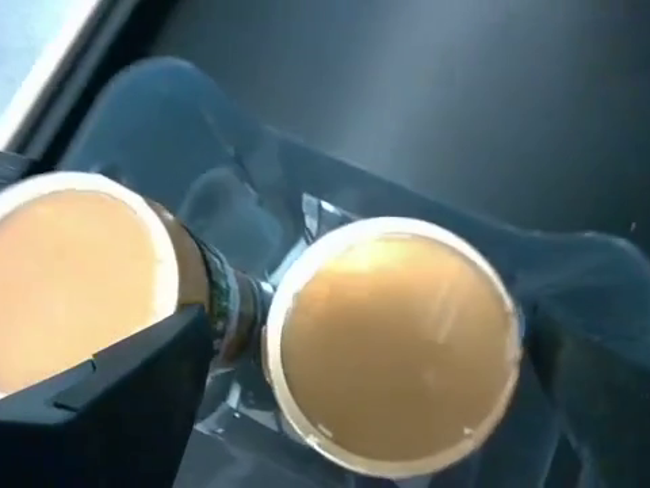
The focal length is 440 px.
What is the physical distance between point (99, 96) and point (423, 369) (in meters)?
0.230

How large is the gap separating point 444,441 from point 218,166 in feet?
0.542

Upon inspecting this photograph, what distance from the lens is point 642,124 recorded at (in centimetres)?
23.3

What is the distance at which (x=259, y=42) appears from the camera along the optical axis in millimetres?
252

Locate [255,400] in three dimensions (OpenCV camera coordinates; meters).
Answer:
(-0.034, 0.076, 0.211)

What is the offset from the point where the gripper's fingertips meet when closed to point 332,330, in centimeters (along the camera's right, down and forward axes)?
(-0.9, 0.2, 0.6)

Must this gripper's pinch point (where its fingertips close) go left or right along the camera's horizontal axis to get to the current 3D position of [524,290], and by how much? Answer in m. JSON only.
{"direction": "right", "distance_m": 0.087}

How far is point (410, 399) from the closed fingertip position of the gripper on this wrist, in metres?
0.022

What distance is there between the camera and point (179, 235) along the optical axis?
112 millimetres

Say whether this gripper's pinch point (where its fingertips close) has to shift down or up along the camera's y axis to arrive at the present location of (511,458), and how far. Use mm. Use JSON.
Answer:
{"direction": "down", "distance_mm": 82}

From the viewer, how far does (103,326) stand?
0.339 ft

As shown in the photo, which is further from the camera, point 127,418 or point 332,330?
point 332,330

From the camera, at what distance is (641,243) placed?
0.221m

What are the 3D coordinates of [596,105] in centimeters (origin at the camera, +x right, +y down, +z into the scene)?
(14.8, -7.6, 23.6)

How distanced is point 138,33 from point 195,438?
0.223m

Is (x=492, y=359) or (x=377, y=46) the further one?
(x=377, y=46)

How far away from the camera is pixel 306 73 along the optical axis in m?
0.247

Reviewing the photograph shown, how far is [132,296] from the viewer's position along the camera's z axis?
0.341ft

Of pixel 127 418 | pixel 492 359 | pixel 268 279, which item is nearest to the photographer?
pixel 127 418

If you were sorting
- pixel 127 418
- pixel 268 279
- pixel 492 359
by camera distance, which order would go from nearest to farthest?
pixel 127 418 < pixel 492 359 < pixel 268 279

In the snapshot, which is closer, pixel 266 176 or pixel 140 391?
pixel 140 391

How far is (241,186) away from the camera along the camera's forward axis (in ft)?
0.747

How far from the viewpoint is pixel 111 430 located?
0.064m

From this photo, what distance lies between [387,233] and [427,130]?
0.138 m

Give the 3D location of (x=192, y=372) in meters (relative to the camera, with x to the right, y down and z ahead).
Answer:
(-0.028, 0.027, 0.091)

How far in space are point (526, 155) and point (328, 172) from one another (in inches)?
4.17

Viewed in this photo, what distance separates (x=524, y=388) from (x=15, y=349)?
20.7 centimetres
